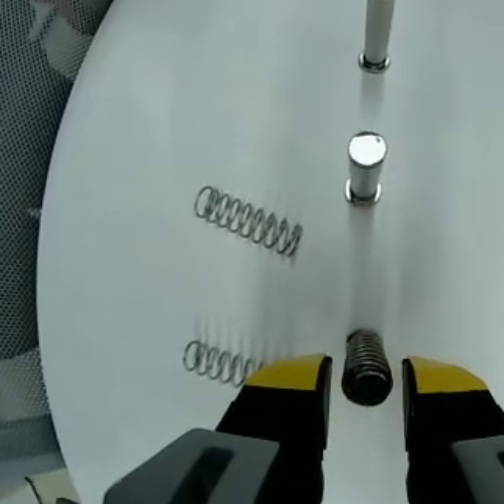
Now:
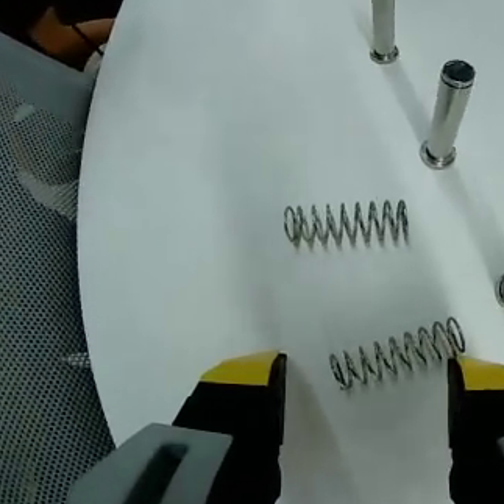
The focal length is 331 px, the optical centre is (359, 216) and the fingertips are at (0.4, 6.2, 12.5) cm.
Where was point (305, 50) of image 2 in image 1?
[303, 27]
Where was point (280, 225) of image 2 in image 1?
[197, 199]
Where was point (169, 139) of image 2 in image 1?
[152, 74]
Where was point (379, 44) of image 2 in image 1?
[370, 51]
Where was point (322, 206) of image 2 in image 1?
[232, 199]
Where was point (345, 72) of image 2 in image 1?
[328, 67]
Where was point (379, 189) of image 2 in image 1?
[292, 202]
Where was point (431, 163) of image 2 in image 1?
[350, 197]
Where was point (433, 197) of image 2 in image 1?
[337, 229]
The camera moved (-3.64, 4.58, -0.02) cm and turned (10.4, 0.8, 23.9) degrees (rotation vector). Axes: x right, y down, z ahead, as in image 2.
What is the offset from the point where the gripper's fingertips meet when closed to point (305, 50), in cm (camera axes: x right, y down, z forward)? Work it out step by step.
Match in image 1: (303, 27)
Lens distortion: large, but it has little effect on this depth
Corrected for the turn = (303, 27) rotated by (-10.4, -0.8, -23.9) degrees = (247, 134)
Shift in y = 134 - 50 = 84 px
Pixels from centre = 134 - 216 = -82 px
Depth = (focal length * move down - pixels from centre * move ahead) / shift = (331 * 4.58 - (-82) * (-0.02)) / 84 = (1515.98 - 1.64) / 84 = 1514.34 / 84 = 18.0 cm
Right of the camera: about -3.3 cm
Down from the camera: about -9.9 cm
From the fingertips = (right, down, depth) - fingertips = (-3.3, -9.9, 18.0) - (0.4, 6.2, 12.5) = (-3.7, -16.1, 5.5) cm
Would the fingertips close on that exact spot? no
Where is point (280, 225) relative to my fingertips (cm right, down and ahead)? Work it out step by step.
Match in image 1: (197, 199)
Lens distortion: large, but it has little effect on this depth
Corrected for the turn = (197, 199) rotated by (-10.4, -0.8, -23.9) degrees = (207, 328)
Shift in y = 328 - 225 = 103 px
Pixels from centre = 328 - 216 = 112 px
Depth = (focal length * move down - pixels from centre * move ahead) / shift = (331 * 4.58 - 112 * (-0.02)) / 103 = (1515.98 - (-2.24)) / 103 = 1518.22 / 103 = 14.7 cm
Right of the camera = (x - centre x) * depth / focal length = (280 - 359) * 14.7 / 331 = -3.5 cm
Down from the camera = (y - centre y) * depth / focal length = (225 - 216) * 14.7 / 331 = 0.4 cm
From the fingertips = (right, down, depth) - fingertips = (-3.5, 0.4, 14.7) - (0.4, 6.2, 12.5) = (-3.9, -5.8, 2.2) cm
Would the fingertips close on that exact spot? no
